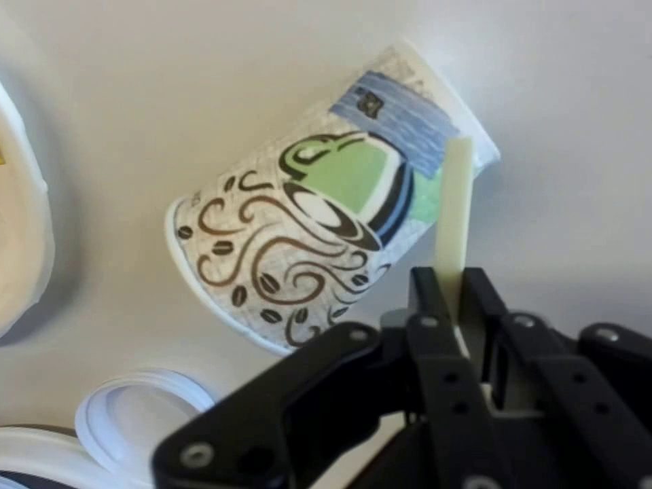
Please determine how far apart the spot at pixel x=290, y=51 and the spot at pixel x=272, y=294 are. Measure in centimetres. Digits only.
=> 11.2
Check whether the spot at pixel x=616, y=164 lies at a greater depth than the spot at pixel x=538, y=308.
=> no
Check if the spot at pixel x=272, y=294 is closer to camera than the spot at pixel x=290, y=51.
=> yes
What distance separates the spot at pixel x=83, y=91 from the camera in centimetres? Digits only.
=> 24.9
